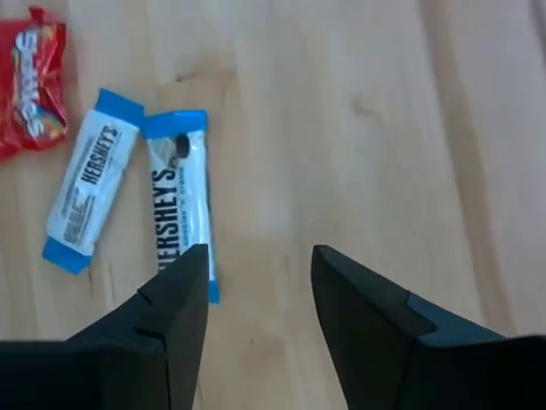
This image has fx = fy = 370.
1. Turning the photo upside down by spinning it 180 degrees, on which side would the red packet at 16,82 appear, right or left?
right
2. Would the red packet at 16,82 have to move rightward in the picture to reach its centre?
yes
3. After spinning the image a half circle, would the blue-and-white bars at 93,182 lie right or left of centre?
right
